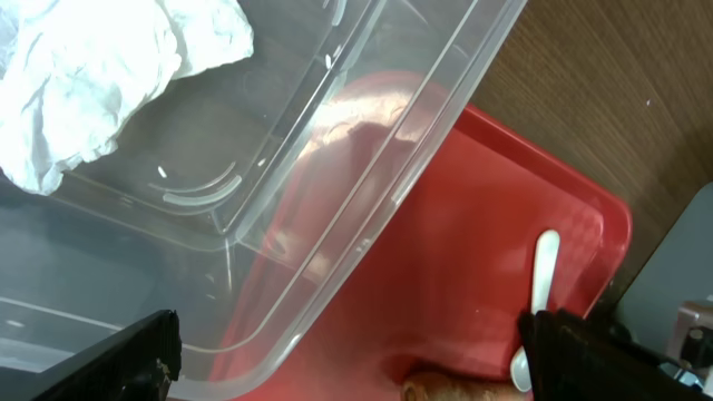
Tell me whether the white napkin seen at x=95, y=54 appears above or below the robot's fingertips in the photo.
above
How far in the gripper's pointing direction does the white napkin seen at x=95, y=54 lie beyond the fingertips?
6.8 cm
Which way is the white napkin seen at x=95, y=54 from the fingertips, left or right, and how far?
9.4 cm left
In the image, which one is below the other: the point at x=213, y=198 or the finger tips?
the finger tips
